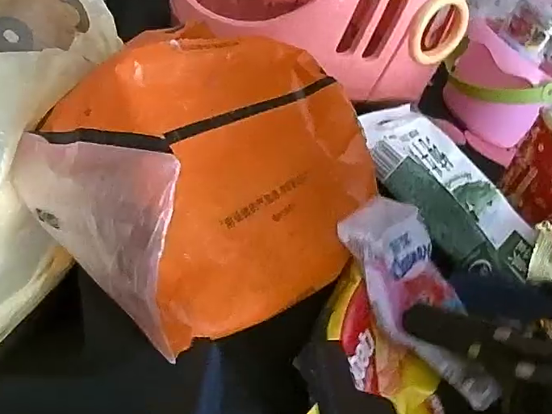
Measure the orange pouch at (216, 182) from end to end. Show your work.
Physical size ≈ 11.6 cm
Edge pixels: (104, 62), (316, 289)
Apparent size = √((316 - 104)² + (289 - 62)²) = 311 px
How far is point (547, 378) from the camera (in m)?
0.142
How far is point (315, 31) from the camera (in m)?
0.283
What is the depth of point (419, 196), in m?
0.277
